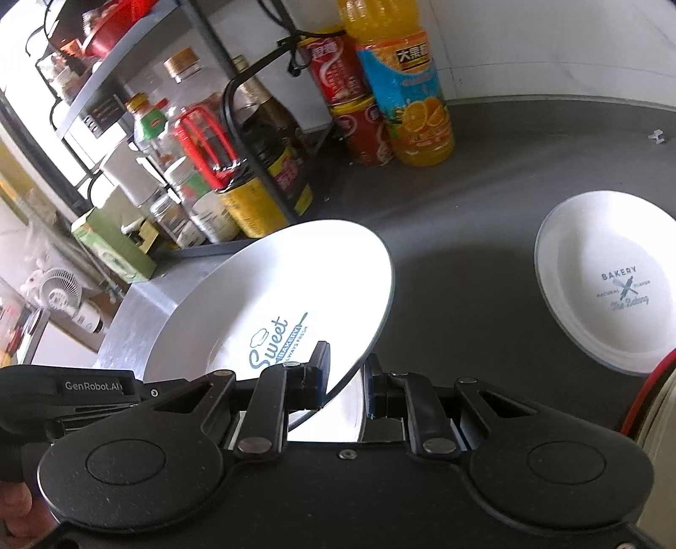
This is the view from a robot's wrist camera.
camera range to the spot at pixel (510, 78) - 316 mm
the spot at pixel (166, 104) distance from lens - 390 mm
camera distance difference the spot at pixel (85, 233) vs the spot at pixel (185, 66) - 169 mm
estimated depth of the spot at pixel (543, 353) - 204 mm
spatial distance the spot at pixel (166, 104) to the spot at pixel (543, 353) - 593 mm
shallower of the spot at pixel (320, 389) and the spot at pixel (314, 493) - The spot at pixel (314, 493)
